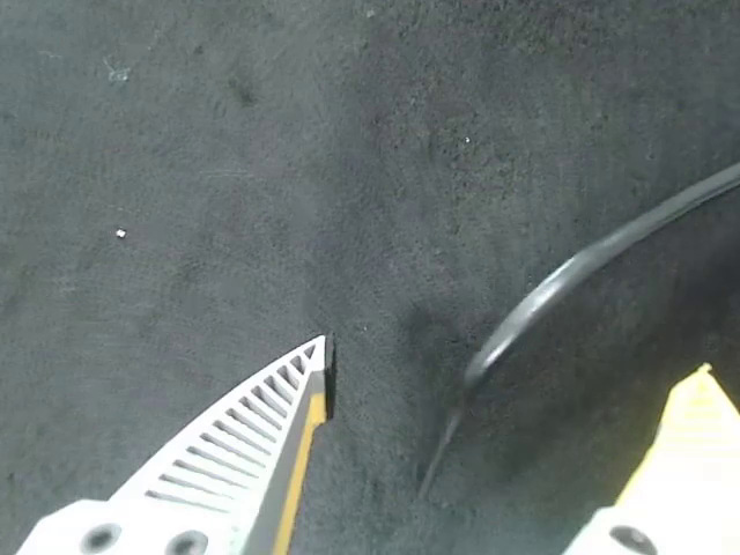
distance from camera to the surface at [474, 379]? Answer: About 13.3 centimeters.
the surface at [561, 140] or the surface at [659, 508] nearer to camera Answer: The surface at [659, 508].
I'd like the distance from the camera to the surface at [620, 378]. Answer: About 12.5 centimeters.
